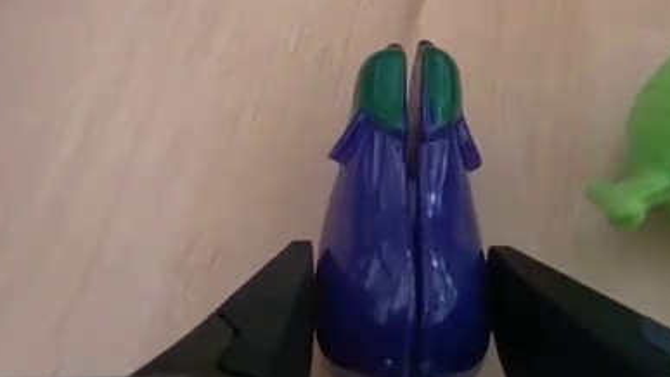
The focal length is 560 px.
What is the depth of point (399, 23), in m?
0.152
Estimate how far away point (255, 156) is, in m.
0.142
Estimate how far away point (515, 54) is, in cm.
14.6
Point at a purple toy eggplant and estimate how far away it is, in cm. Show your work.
Pixel: (402, 319)
Edge pixels: (322, 230), (474, 223)
Apparent span = √((474 - 322)² + (230 - 223)²) = 152 px
Actual span ≈ 2.8 cm
Depth = focal length · actual span / apparent span = 560 · 2.8 / 152 = 10.3 cm
